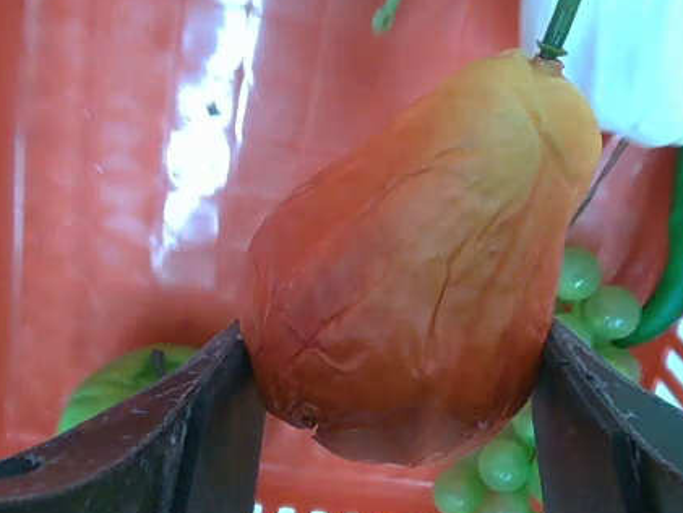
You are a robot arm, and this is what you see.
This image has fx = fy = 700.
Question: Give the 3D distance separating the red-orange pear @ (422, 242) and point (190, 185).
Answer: about 16.5 cm

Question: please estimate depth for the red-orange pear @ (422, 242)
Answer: about 11.3 cm

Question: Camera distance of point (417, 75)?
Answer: about 24.1 cm

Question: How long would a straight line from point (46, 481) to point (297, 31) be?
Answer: about 19.4 cm

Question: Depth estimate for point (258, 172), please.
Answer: about 25.8 cm

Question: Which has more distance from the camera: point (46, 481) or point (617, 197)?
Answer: point (617, 197)

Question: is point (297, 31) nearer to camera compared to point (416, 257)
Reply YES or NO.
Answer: NO

